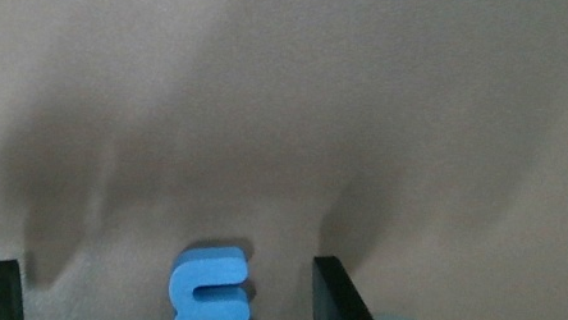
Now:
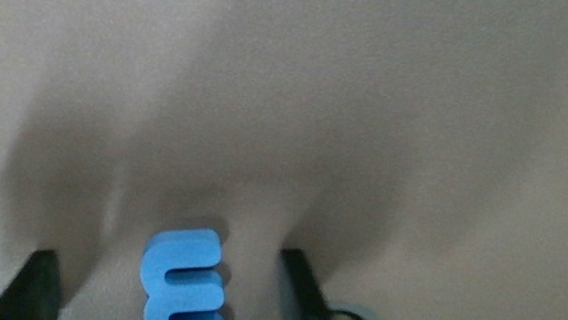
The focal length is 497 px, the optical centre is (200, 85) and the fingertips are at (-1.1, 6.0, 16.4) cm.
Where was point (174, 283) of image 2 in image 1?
[202, 300]
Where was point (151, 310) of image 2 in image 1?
out of view
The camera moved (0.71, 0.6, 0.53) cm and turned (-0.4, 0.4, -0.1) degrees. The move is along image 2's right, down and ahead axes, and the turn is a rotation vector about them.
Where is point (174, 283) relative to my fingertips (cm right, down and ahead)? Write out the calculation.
Match in image 1: (202, 300)
Lens distortion: small
Without the rotation = (202, 300) rotated by (0.4, -0.4, 0.1) degrees = (198, 296)
Shift in x = 198 − 174 = 24 px
Pixels from centre = 198 − 200 = -2 px
Depth = (focal length × move right − pixels from centre × move ahead) / shift = (497 × 0.71 − (-2) × 0.53) / 24 = (352.87 − (-1.06)) / 24 = 353.93 / 24 = 14.7 cm
Right of the camera = (x − centre x) × depth / focal length = (174 − 200) × 14.7 / 497 = -0.8 cm
Down from the camera = (y − centre y) × depth / focal length = (283 − 85) × 14.7 / 497 = 5.9 cm
From the fingertips = (right, down, depth) − fingertips = (-0.8, 5.9, 14.7) − (-1.1, 6.0, 16.4) = (0.3, -0.1, -1.7) cm
Between the fingers? yes
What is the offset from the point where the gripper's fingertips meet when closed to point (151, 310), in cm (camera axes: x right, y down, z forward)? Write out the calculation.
Match in image 1: out of view, so can't triangulate
Depth by eye ≈ 14.4 cm
Right of the camera = (x − centre x) × depth / focal length = (151 − 200) × 14.4 / 497 = -1.4 cm
Down from the camera = (y − centre y) × depth / focal length = (310 − 85) × 14.4 / 497 = 6.5 cm
From the fingertips = (right, down, depth) − fingertips = (-1.4, 6.5, 14.4) − (-1.1, 6.0, 16.4) = (-0.3, 0.5, -2.0) cm
Between the fingers? yes
